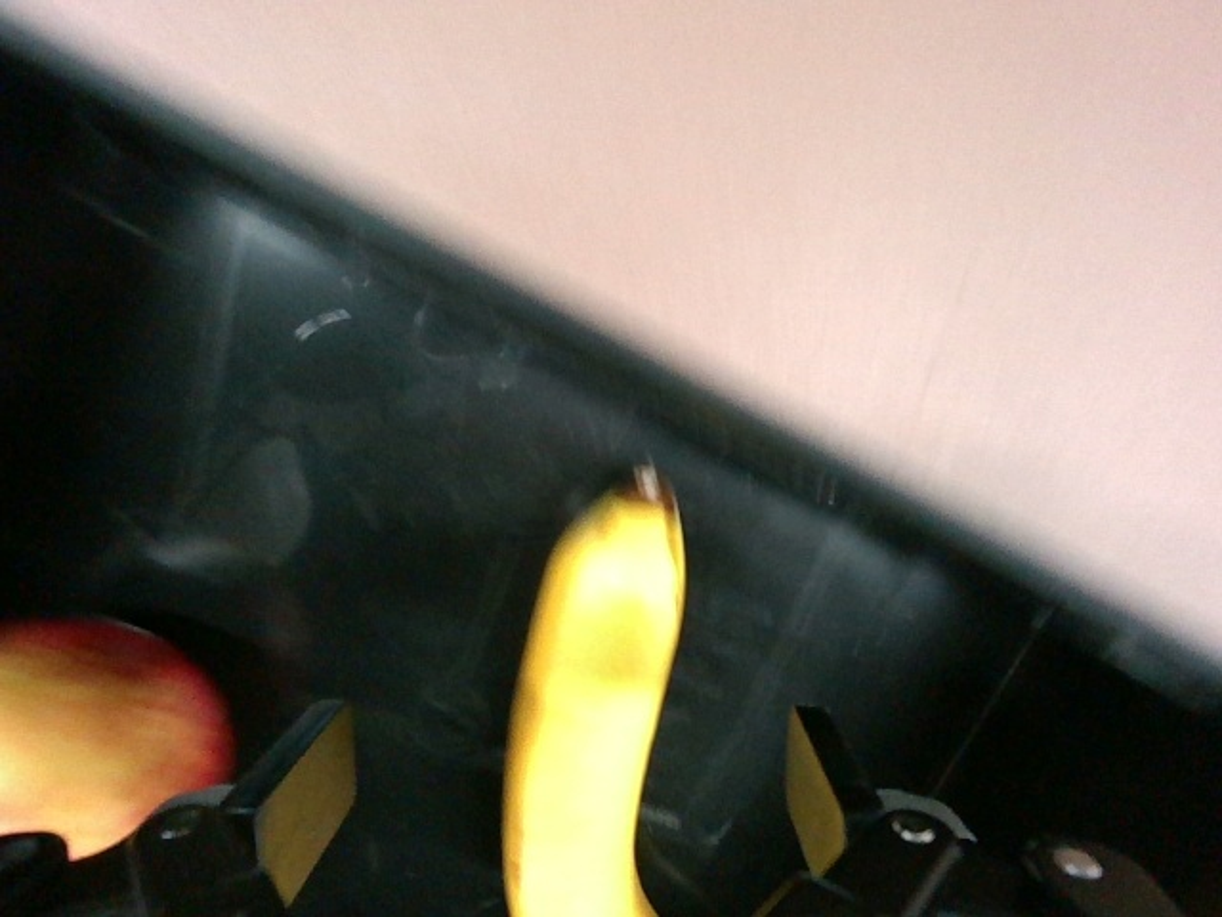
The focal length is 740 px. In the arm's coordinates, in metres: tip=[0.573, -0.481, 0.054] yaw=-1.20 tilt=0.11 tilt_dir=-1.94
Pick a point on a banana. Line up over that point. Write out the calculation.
Banana: pixel (594, 690)
Where the gripper would land: (569, 706)
Offset right in the picture ≈ 0.007 m
Offset up in the picture ≈ 0.004 m
Picture right, in the arm's axes = (cos(yaw), sin(yaw)) = (cos(-1.20), sin(-1.20)) = (0.362, -0.932)
Picture up, in the arm's axes = (-sin(yaw), cos(yaw)) = (0.932, 0.362)
Move = offset right × picture right + offset up × picture up = 0.007 × (0.362, -0.932) + 0.004 × (0.932, 0.362) = (0.006, -0.005) m
New position = tip + move = (0.573, -0.481) + (0.006, -0.005) = (0.579, -0.486) m
Distance to move = √(0.006² + (-0.005)²) = 0.008 m
Lined up already (within 0.02 m)? 0.008 < 0.02, so yes
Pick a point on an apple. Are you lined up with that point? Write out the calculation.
Apple: pixel (96, 734)
Where the gripper would land: (569, 706)
Offset right in the picture ≈ -0.104 m
Offset up in the picture ≈ 0.005 m, after correcting for the viewing angle (in raw pixels, the point is below the landing spot)
Picture right, in the arm's axes = (cos(yaw), sin(yaw)) = (cos(-1.20), sin(-1.20)) = (0.362, -0.932)
Picture up, in the arm's axes = (-sin(yaw), cos(yaw)) = (0.932, 0.362)
Move = offset right × picture right + offset up × picture up = -0.104 × (0.362, -0.932) + 0.005 × (0.932, 0.362) = (-0.033, 0.099) m
New position = tip + move = (0.573, -0.481) + (-0.033, 0.099) = (0.540, -0.382) m
Distance to move = √((-0.033)² + 0.099²) = 0.104 m
Lined up (within 0.02 m)? 0.104 ≥ 0.02, so no
